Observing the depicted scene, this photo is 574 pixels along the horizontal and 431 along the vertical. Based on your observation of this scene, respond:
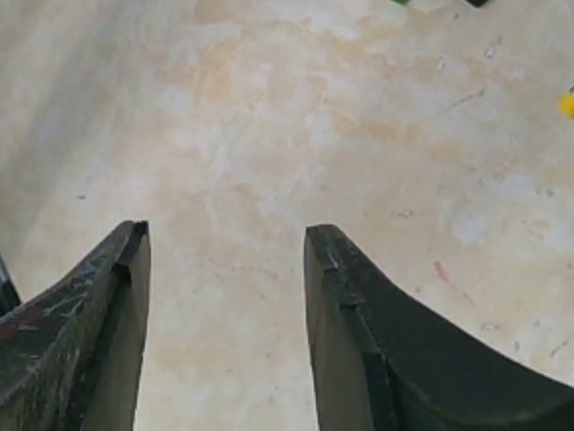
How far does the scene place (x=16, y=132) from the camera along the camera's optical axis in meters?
0.575

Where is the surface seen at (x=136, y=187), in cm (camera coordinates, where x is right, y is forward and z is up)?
(-9.2, 47.3, 1.7)

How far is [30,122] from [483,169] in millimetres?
363

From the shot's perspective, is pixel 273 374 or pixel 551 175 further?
pixel 273 374

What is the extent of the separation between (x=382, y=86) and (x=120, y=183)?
0.194 meters

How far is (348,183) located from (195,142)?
11.2 cm

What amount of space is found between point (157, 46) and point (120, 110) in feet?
0.161

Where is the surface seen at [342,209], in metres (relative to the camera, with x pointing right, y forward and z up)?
(0.026, 0.372, 0.004)

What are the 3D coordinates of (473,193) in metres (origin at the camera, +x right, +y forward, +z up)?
(0.078, 0.330, 0.010)

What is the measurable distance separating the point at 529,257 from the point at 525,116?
5.7 centimetres

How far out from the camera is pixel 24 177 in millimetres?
558

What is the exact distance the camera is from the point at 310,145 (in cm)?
39.0

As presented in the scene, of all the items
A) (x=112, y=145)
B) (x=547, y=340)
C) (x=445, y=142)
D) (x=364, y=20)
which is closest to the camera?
(x=547, y=340)

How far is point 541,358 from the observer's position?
0.304 m

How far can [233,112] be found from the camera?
42.9 cm

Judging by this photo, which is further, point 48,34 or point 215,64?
point 48,34

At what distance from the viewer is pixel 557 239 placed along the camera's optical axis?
1.002 feet

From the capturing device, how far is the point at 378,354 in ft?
0.285

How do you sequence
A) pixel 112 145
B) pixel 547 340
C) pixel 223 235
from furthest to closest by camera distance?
pixel 112 145, pixel 223 235, pixel 547 340

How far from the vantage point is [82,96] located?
20.69 inches

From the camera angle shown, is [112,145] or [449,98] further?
[112,145]

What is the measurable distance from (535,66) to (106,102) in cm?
29.1

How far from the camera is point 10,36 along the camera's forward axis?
606 millimetres
